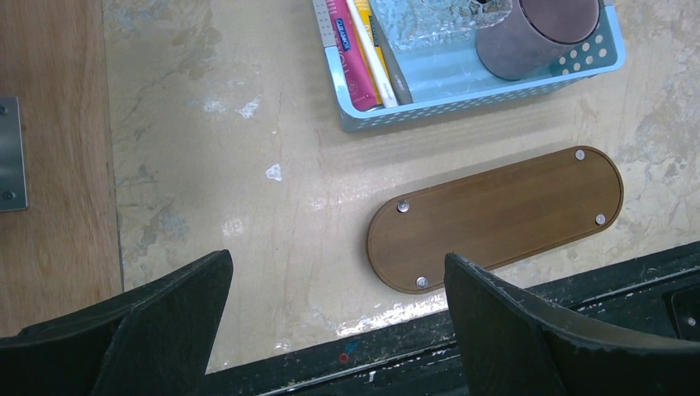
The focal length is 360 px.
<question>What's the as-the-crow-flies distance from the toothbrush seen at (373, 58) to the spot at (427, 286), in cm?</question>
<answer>~23.7 cm</answer>
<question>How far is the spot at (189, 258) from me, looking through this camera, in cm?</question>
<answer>~34.3 cm</answer>
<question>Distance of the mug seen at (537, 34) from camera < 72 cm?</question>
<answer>yep</answer>
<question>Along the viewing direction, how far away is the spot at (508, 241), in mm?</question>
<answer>~377 mm</answer>
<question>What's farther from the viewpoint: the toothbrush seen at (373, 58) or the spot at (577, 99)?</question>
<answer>the spot at (577, 99)</answer>
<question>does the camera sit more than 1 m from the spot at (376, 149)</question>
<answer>nope</answer>
